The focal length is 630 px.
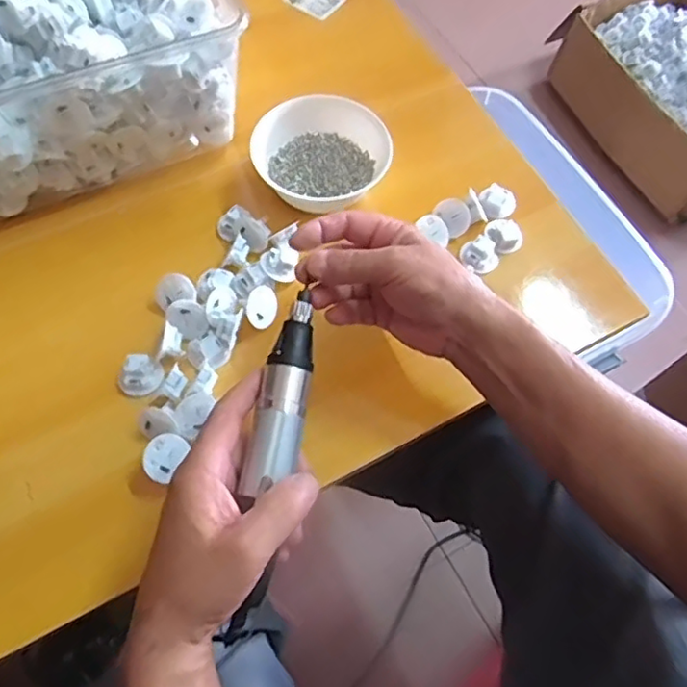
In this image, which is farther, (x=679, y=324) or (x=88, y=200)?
(x=679, y=324)

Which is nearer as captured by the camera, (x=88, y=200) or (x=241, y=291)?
(x=241, y=291)

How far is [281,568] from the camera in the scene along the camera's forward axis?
87.4cm

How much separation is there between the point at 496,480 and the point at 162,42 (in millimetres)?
436

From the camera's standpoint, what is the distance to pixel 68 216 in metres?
0.566

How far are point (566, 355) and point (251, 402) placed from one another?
202 mm

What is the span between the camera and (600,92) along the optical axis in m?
1.123

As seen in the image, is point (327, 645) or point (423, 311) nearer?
point (423, 311)

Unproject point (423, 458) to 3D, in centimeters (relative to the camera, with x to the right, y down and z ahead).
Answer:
(7.5, 10.6, 58.9)

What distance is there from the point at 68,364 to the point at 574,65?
1.056 metres

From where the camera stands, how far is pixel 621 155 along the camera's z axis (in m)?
1.122

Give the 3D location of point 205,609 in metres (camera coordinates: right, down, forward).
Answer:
(-0.071, 0.137, 0.333)

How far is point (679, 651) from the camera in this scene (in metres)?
0.464

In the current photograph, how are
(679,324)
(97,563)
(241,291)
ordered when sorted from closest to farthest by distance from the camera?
(97,563) → (241,291) → (679,324)

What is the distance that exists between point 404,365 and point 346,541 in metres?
0.487

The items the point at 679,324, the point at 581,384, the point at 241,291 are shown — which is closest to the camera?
the point at 581,384

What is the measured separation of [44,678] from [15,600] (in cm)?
52.6

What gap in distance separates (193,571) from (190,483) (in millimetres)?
46

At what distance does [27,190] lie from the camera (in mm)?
504

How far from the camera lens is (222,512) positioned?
355mm

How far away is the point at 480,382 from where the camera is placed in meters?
0.421

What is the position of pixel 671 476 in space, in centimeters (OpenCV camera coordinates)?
(19.4, 7.9, 37.4)

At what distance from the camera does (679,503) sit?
1.216 feet
